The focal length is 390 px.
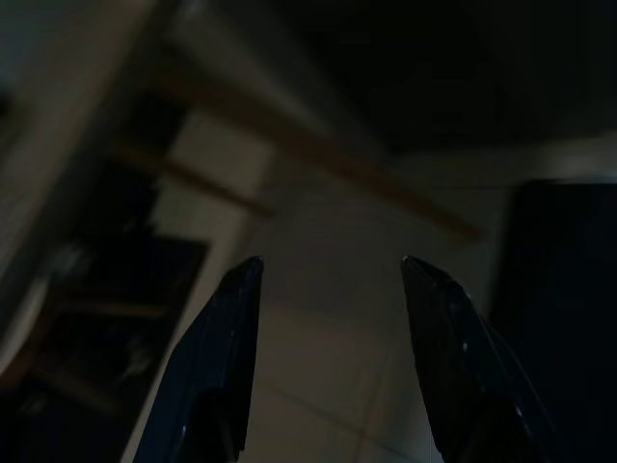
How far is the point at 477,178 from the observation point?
2.922 ft

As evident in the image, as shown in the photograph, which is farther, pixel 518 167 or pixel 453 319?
pixel 518 167

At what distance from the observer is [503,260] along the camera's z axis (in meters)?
0.790

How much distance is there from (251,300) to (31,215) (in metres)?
0.213

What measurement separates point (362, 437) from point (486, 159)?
68.3 centimetres

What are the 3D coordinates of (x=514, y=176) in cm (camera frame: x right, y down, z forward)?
(45.6, -12.4, 84.7)

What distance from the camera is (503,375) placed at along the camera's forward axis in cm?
6.6

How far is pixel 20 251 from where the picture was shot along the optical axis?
0.734 feet

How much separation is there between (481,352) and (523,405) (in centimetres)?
1.1

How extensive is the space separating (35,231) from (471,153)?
2.998 feet

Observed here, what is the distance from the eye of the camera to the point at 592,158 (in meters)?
0.788

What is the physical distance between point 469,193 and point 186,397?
921 millimetres

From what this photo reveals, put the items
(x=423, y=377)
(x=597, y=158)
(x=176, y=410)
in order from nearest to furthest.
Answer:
(x=176, y=410)
(x=423, y=377)
(x=597, y=158)

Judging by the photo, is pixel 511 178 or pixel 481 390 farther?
pixel 511 178

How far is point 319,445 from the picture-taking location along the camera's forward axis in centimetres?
85.9

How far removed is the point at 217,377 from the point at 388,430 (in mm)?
838

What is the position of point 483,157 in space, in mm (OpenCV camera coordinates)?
(414, -175, 905)

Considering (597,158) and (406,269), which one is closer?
(406,269)

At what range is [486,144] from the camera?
89.7 centimetres

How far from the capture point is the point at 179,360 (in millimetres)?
70

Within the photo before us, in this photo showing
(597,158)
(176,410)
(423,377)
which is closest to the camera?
(176,410)

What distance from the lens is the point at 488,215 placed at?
2.759ft

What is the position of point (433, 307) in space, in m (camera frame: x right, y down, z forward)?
(0.028, 0.017, 0.086)
